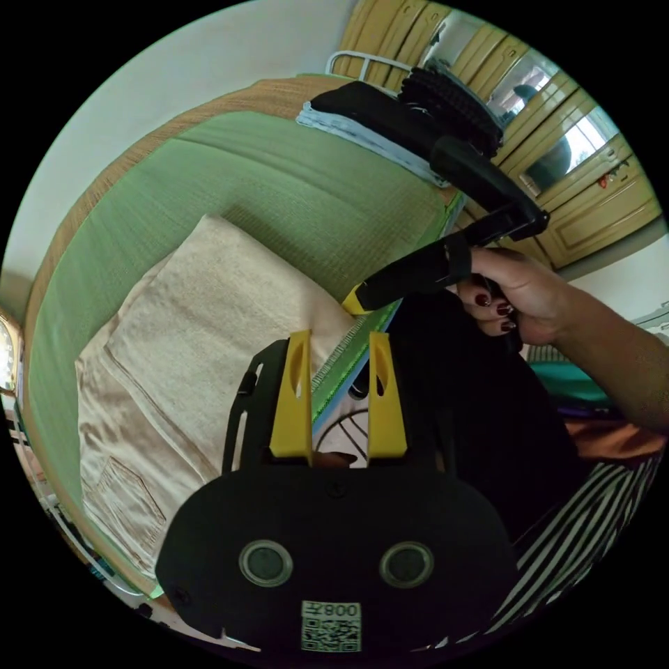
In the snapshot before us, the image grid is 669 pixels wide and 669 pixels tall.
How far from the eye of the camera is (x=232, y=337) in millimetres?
243

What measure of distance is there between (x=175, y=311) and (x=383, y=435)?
12.43 inches

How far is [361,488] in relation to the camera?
0.154 feet

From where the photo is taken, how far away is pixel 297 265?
267mm

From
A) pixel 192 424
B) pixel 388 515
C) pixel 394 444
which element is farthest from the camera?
pixel 192 424

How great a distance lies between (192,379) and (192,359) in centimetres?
2.7

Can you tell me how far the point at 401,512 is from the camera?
0.133ft

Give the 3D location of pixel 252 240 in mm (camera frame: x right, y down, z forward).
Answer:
(-127, -150, 252)

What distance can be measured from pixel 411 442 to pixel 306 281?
0.237 metres

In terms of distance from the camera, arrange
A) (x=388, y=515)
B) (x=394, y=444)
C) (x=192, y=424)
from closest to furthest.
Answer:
(x=388, y=515) < (x=394, y=444) < (x=192, y=424)

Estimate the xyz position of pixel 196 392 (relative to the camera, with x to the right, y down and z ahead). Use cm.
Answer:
(-19.8, 7.0, 22.6)

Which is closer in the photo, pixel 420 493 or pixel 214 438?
pixel 420 493

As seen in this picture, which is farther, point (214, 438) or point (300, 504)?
point (214, 438)

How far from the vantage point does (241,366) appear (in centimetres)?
24.2

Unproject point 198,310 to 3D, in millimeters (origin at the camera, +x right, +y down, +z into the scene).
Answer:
(-200, -45, 237)

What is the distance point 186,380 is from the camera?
0.225 meters

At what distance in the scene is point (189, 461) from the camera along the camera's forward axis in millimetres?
203

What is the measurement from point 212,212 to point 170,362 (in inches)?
10.49

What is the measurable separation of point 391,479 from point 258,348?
0.234 m

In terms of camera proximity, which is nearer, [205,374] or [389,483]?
[389,483]

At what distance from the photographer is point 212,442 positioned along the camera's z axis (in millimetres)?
220

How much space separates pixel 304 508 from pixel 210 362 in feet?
0.835

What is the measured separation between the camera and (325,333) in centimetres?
24.7
